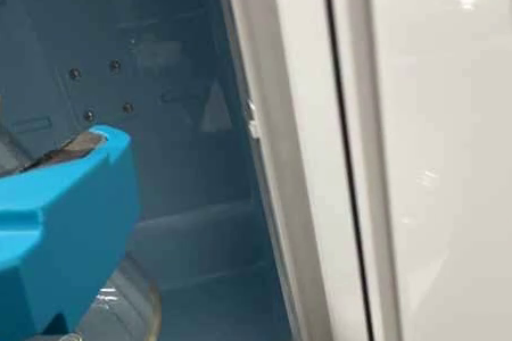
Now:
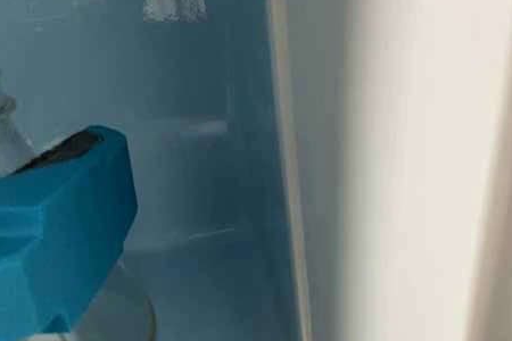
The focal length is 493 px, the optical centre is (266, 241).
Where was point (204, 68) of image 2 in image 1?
[236, 171]
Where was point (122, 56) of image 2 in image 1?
[191, 168]
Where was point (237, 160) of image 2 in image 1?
[258, 221]
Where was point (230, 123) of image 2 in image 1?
[253, 200]
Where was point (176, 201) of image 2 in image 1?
[223, 248]
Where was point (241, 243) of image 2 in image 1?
[263, 272]
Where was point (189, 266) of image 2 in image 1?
[232, 286]
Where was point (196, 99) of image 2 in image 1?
[232, 188]
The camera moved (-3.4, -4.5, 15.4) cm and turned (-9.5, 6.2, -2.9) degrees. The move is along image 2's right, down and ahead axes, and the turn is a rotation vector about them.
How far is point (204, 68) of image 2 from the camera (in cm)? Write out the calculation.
Same point in image 1: (236, 171)
Lens distortion: small
Without the rotation = (236, 171) rotated by (9.5, -6.2, 2.9) degrees = (185, 80)
Parallax in x = 185 - 204 = -19 px
Pixels from centre = 185 - 266 = -81 px
Depth = (focal length · move right - pixels from centre · move ahead) / parallax = (493 · (-3.4) - (-81) · 15.4) / (-19) = (-1676.2 - (-1247.4)) / (-19) = -428.8 / (-19) = 22.6 cm
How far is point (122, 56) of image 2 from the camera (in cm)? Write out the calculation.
Same point in image 1: (191, 168)
Lens distortion: small
Without the rotation = (191, 168) rotated by (9.5, -6.2, 2.9) degrees = (137, 73)
Parallax in y = 73 - 56 = 17 px
Pixels from centre = 73 - 241 = -168 px
Depth = (focal length · move down - pixels from centre · move ahead) / parallax = (493 · (-4.5) - (-168) · 15.4) / 17 = (-2218.5 - (-2587.2)) / 17 = 368.7 / 17 = 21.7 cm
